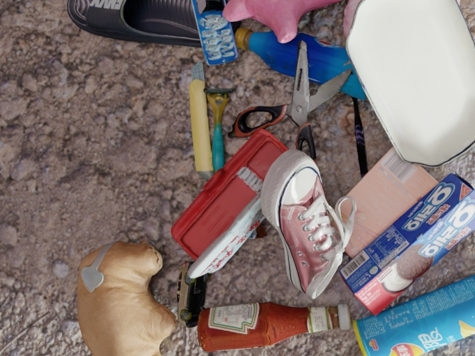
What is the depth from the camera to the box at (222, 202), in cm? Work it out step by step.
Edges: (283, 144), (190, 256)
Actual size parallel to the image plane ≈ 19.3 cm
Size in pixels = sqrt((283 - 190)^2 + (256 - 144)^2) = 146 px
Focal length ≈ 610 px
Depth = focal length * actual size / size in pixels = 610 * 19.3 / 146 = 80.6 cm
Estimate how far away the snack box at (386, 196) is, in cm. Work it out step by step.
Edges: (345, 251), (431, 174)
Actual size parallel to the image plane ≈ 15.8 cm
Size in pixels = sqrt((431 - 345)^2 + (251 - 174)^2) = 115 px
Depth = focal length * actual size / size in pixels = 610 * 15.8 / 115 = 83.8 cm
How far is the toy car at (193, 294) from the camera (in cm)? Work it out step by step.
Edges: (192, 262), (181, 320)
Actual size parallel to the image plane ≈ 8.4 cm
Size in pixels = sqrt((192 - 181)^2 + (320 - 262)^2) = 59 px
Depth = focal length * actual size / size in pixels = 610 * 8.4 / 59 = 86.8 cm
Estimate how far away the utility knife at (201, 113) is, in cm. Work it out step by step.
Edges: (195, 64), (205, 178)
Actual size parallel to the image plane ≈ 16.9 cm
Size in pixels = sqrt((205 - 195)^2 + (178 - 64)^2) = 114 px
Depth = focal length * actual size / size in pixels = 610 * 16.9 / 114 = 90.4 cm
